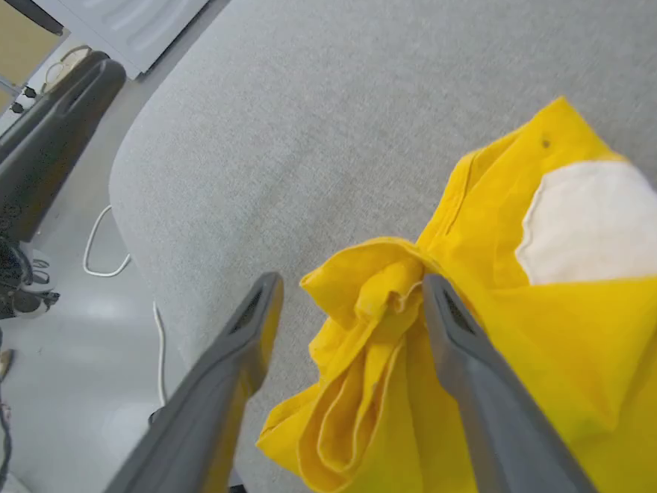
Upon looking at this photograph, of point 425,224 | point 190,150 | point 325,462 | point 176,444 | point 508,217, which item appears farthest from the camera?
point 190,150

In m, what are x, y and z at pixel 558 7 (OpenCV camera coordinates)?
(0.125, -0.130, 0.185)

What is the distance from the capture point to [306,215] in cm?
21.9

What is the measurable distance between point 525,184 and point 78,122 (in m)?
0.20

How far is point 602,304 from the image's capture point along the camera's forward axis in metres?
0.12

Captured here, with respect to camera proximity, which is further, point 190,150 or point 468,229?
point 190,150

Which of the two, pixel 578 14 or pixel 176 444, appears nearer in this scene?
pixel 176 444

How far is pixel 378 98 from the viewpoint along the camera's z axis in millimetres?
219

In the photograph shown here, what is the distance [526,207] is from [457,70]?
104mm

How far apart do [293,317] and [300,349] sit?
18 millimetres

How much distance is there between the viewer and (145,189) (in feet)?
1.03

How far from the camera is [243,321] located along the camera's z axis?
0.09 meters

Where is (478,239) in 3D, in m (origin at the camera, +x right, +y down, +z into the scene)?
(0.061, -0.003, 0.146)

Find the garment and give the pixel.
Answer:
[624,343]

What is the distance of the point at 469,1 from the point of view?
0.22 metres

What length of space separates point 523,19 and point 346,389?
0.21m

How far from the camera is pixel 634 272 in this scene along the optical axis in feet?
0.38

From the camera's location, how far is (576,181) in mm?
129
